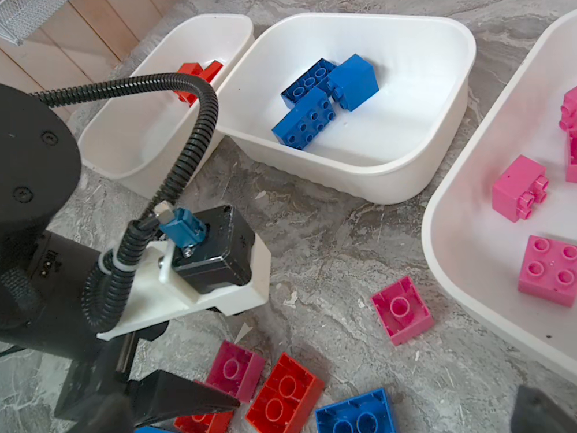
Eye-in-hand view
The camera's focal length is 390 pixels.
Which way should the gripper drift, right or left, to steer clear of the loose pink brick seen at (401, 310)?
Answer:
left
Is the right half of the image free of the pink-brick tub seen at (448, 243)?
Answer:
no
